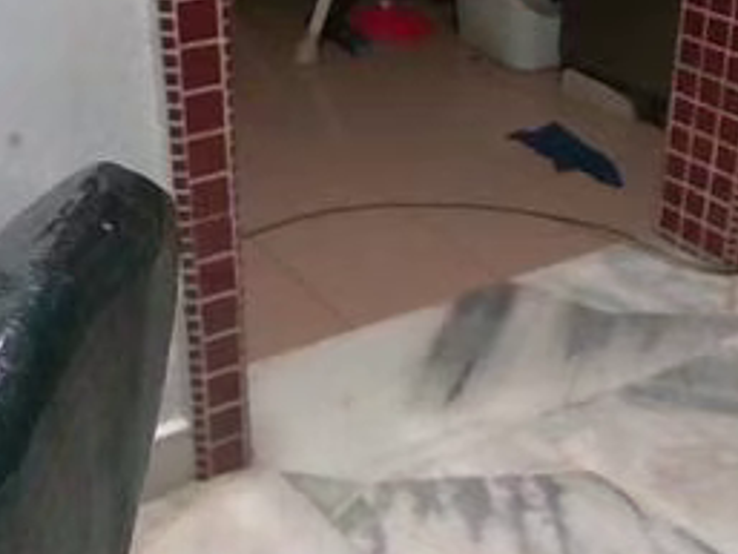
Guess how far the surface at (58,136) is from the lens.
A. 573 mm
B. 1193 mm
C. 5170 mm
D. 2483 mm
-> B. 1193 mm
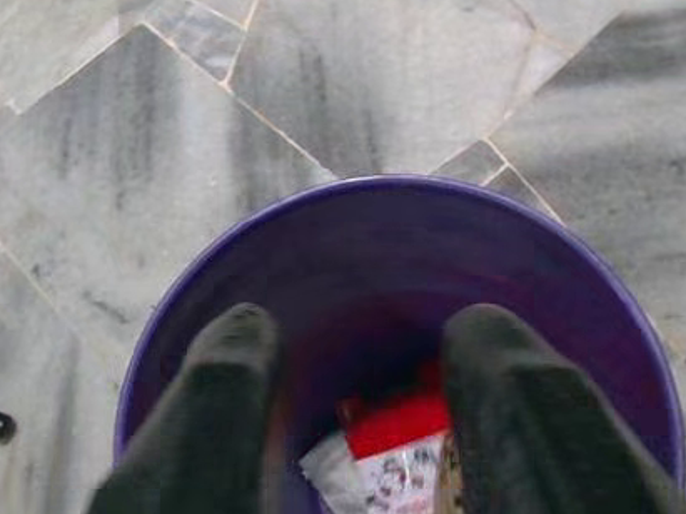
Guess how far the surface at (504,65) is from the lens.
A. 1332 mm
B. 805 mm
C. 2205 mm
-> B. 805 mm
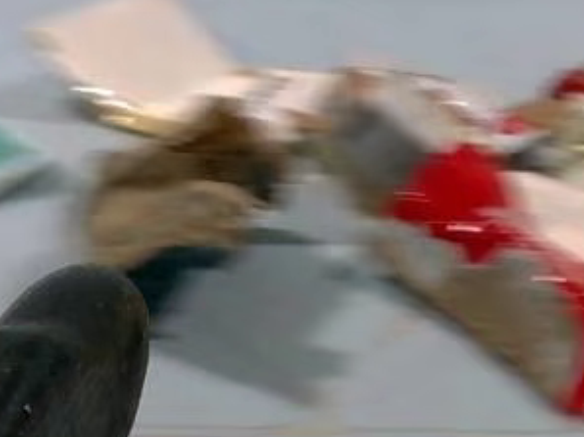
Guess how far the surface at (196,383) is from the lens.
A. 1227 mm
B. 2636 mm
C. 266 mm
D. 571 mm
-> C. 266 mm
